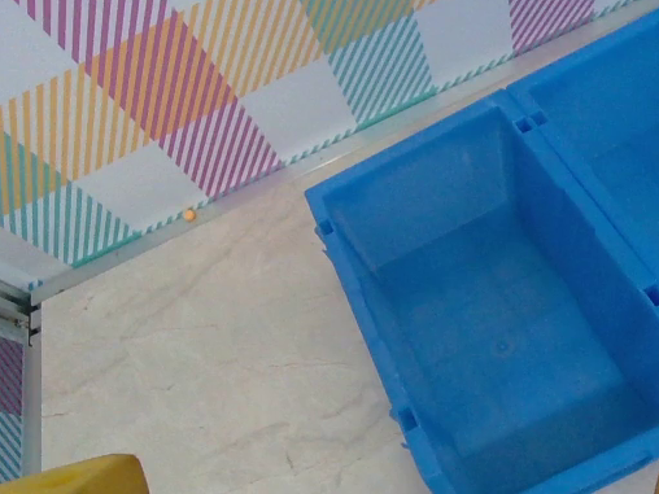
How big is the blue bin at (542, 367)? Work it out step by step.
Actual size ≈ 24.1 cm
Edge pixels: (427, 129), (604, 483)
Apparent size = √((604 − 427)² + (483 − 129)²) = 396 px
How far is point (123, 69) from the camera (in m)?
0.403
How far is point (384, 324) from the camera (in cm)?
32.9
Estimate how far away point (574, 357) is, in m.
0.362
